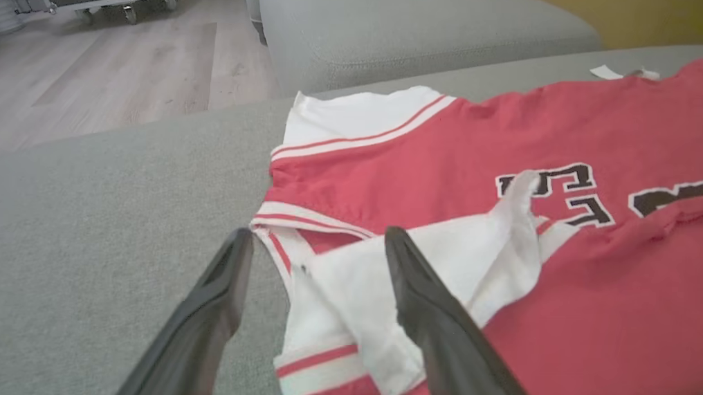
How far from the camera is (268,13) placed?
1038 millimetres

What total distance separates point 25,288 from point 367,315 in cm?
19.5

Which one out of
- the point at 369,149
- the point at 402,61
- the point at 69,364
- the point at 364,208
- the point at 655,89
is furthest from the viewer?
the point at 402,61

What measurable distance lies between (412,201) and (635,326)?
0.116 m

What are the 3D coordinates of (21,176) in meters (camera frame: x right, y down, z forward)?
(-0.291, -0.019, 0.264)

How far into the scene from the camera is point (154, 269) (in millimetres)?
177

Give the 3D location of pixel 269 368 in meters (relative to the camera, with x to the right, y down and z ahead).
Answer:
(-0.035, 0.074, 0.140)

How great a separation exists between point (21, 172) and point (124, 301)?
0.224 metres

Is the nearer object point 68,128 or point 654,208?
point 654,208

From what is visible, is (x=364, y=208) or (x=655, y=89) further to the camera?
(x=655, y=89)

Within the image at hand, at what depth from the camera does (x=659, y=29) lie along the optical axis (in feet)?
2.055

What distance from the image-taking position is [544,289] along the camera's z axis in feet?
0.523

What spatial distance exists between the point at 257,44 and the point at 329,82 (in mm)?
1297

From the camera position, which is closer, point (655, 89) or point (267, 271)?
point (267, 271)

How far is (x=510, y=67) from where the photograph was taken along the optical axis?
40.5 centimetres

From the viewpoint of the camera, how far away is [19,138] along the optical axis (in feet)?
3.344

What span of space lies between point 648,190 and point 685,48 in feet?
1.335

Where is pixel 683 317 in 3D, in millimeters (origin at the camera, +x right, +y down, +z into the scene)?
(145, 52, 152)

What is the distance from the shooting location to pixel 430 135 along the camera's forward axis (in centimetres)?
26.1

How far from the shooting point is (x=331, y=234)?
0.194 metres

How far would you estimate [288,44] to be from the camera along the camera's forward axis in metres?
0.730

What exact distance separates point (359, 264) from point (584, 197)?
0.151m

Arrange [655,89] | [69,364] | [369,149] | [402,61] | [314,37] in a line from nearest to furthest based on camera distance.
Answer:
[69,364]
[369,149]
[655,89]
[402,61]
[314,37]
